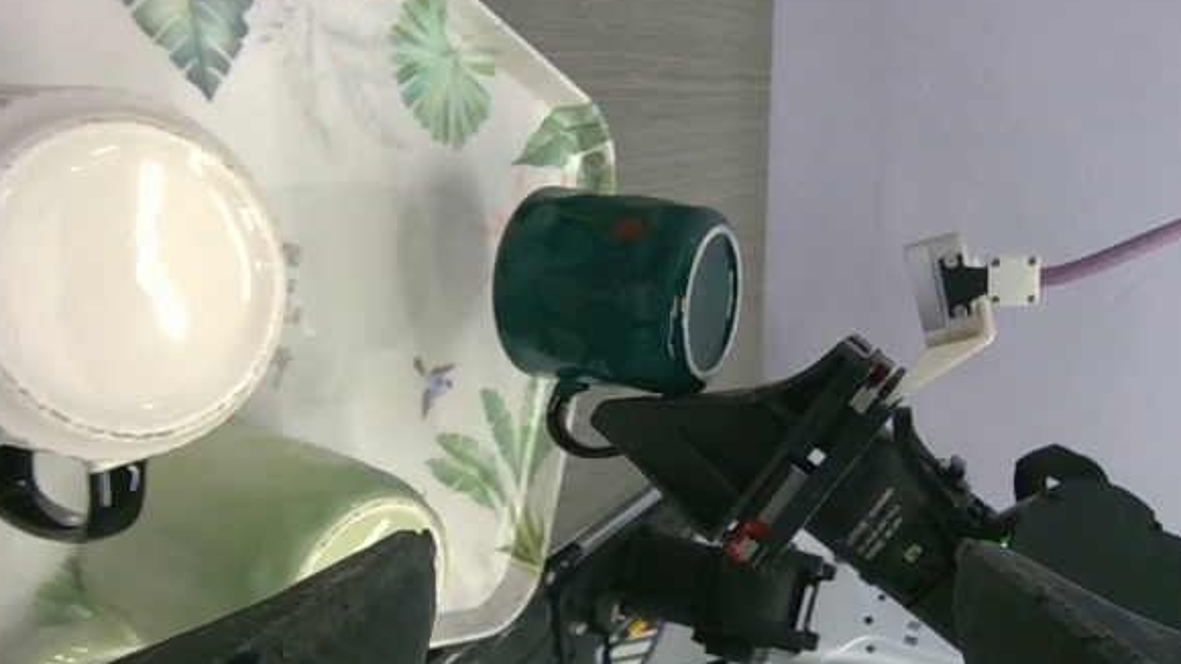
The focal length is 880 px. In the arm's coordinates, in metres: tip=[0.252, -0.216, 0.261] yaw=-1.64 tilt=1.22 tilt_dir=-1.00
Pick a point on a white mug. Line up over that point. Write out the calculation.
White mug: pixel (68, 284)
Where the gripper would land: (147, 439)
Error right in the image ≈ -0.012 m
Error up in the image ≈ 0.038 m
Image right, in the arm's axes = (cos(yaw), sin(yaw)) = (cos(-1.64), sin(-1.64)) = (-0.069, -0.998)
Image up, in the arm's axes = (-sin(yaw), cos(yaw)) = (0.998, -0.069)
Move = error right · image right + error up · image up = -0.012 · (-0.069, -0.998) + 0.038 · (0.998, -0.069) = (0.039, 0.009) m
Target = tip + move = (0.252, -0.216) + (0.039, 0.009) = (0.291, -0.207) m
Length of the move = √(0.039² + 0.009²) = 0.040 m
Lined up to begin with (within 0.02 m)? 0.040 ≥ 0.02, so no
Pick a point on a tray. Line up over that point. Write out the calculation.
Tray: pixel (398, 119)
Where the gripper would land: (147, 439)
Error right in the image ≈ 0.191 m
Error up in the image ≈ 0.085 m
Image right, in the arm's axes = (cos(yaw), sin(yaw)) = (cos(-1.64), sin(-1.64)) = (-0.069, -0.998)
Image up, in the arm's axes = (-sin(yaw), cos(yaw)) = (0.998, -0.069)
Move = error right · image right + error up · image up = 0.191 · (-0.069, -0.998) + 0.085 · (0.998, -0.069) = (0.072, -0.196) m
Target = tip + move = (0.252, -0.216) + (0.072, -0.196) = (0.324, -0.412) m
Length of the move = √(0.072² + (-0.196)²) = 0.209 m
Lined up to begin with (within 0.02 m)? 0.209 ≥ 0.02, so no
